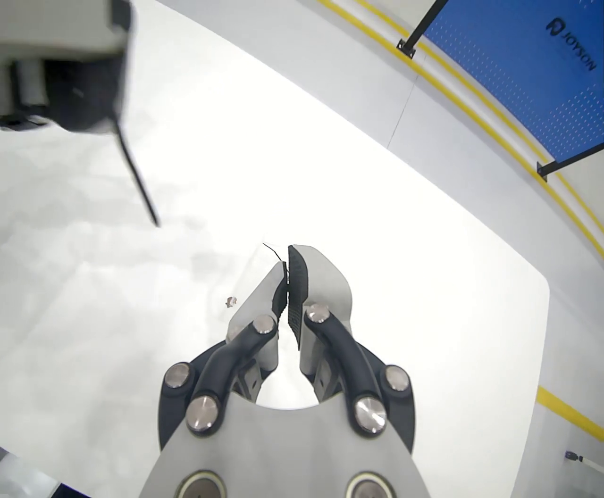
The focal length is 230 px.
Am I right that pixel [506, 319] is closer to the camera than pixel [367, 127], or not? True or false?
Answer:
true
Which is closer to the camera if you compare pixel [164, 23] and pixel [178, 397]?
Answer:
pixel [178, 397]
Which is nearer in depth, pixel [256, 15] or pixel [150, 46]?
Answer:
pixel [150, 46]
